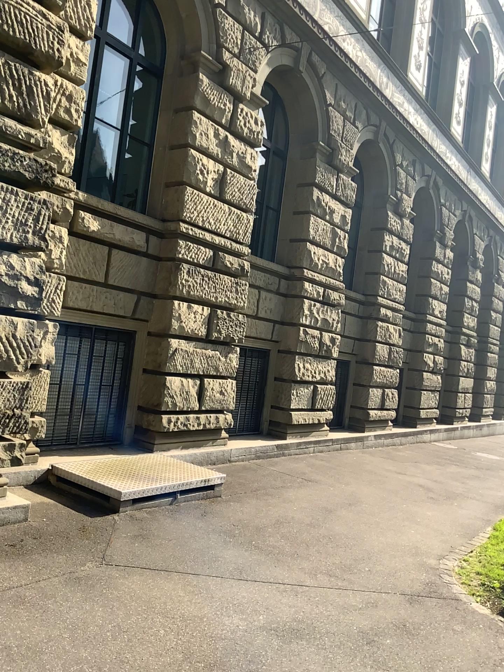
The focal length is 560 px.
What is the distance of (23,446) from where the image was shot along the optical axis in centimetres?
472

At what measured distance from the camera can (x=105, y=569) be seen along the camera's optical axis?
381 cm

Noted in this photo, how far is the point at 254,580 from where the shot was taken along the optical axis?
396cm

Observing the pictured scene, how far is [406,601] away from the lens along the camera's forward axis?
12.6 feet

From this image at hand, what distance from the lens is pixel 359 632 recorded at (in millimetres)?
3389

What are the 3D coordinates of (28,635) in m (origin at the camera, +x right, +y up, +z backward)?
(-1.17, -1.61, -2.93)

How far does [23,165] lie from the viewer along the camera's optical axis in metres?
4.49

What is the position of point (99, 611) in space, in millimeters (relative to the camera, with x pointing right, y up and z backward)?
(-884, -1653, -3266)

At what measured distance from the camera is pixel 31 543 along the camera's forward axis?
13.3 feet

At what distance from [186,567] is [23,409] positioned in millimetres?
1856

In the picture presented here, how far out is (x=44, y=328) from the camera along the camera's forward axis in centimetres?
475

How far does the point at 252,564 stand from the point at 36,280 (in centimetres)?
287

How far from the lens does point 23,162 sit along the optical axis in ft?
14.8

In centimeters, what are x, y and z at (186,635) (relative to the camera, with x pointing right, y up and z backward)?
(-36, -172, -313)
